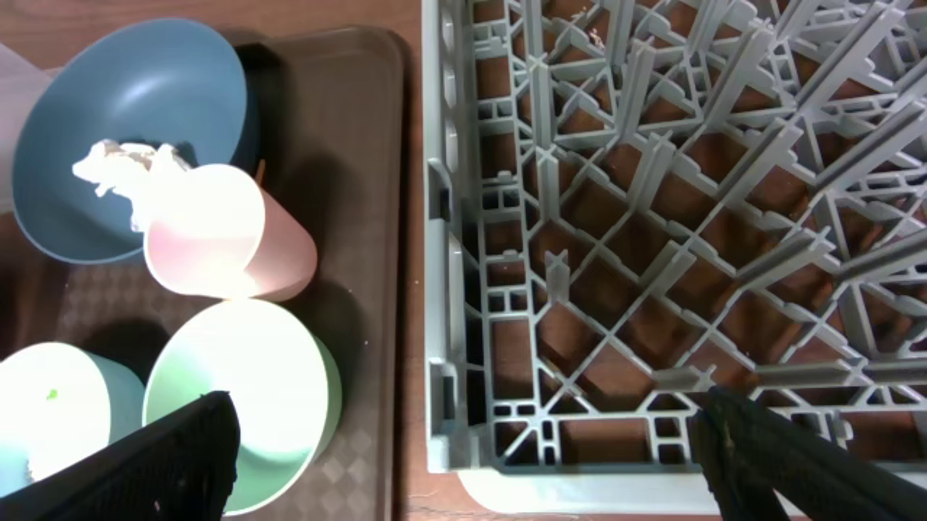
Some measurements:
Which way should the camera pan to bring the pink cup to the middle of the frame: right or left? Answer: left
Holding the gripper still, which way must the pink cup be shifted, left or right as the camera sees it, to end up at the gripper? Answer: right
Should the camera swing left or right to bring the tissue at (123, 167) toward the centre of the view? Answer: left
Measuring the gap starting at the gripper and ending at the tissue, which direction would the ruler point, from the camera's view, right or left? Answer: left
If each object's y is its pixel distance from the top edge of the image, which is nearer zero, the pink cup or the tissue? Answer: the tissue
